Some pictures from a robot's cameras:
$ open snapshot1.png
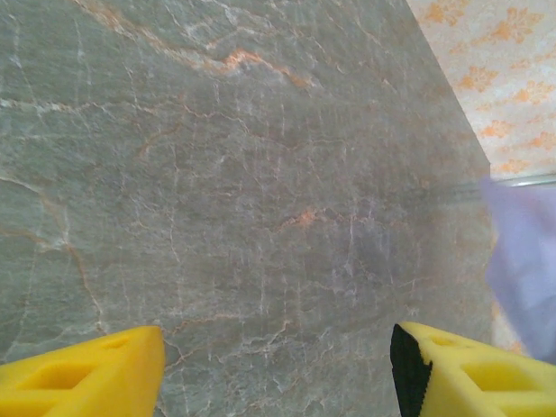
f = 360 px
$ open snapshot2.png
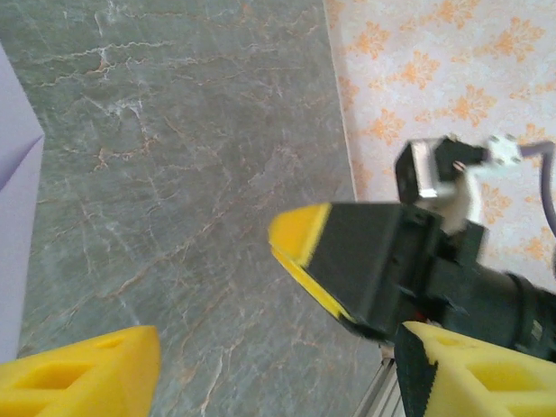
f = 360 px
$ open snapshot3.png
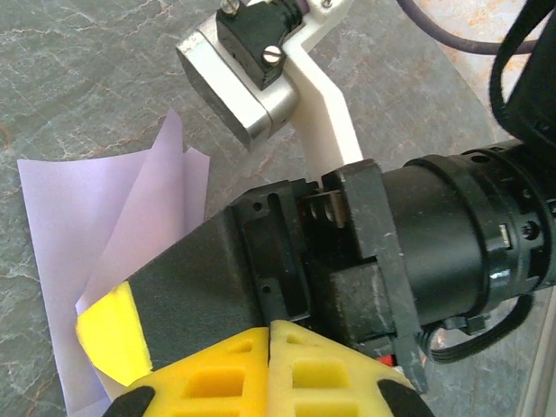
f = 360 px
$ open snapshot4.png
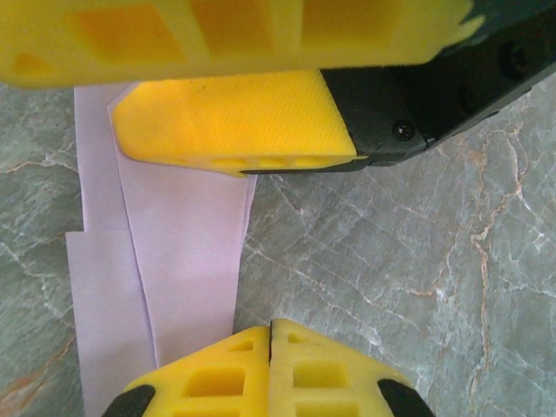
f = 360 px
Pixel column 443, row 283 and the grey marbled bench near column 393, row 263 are 2.3 cm apart.
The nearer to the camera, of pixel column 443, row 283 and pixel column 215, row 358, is pixel column 215, row 358.
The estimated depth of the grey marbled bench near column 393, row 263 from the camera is 12.6 cm.
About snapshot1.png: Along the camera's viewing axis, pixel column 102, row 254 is 14.5 cm out.
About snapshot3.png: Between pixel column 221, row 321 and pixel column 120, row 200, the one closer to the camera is pixel column 221, row 321.
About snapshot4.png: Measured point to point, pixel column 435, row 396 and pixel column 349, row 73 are 10.2 cm apart.
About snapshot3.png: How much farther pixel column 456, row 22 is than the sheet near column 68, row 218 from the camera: 37.9 cm.
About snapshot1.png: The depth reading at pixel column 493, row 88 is 56.0 cm.
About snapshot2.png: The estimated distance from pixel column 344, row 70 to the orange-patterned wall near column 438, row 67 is 14.9 cm.
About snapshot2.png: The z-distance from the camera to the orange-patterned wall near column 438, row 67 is 52.3 cm.
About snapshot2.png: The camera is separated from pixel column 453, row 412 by 6.3 cm.
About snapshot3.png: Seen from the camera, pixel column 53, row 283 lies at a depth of 13.2 cm.
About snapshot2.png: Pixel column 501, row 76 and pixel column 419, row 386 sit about 53.1 cm from each other.
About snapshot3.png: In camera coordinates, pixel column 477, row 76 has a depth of 51.9 cm.
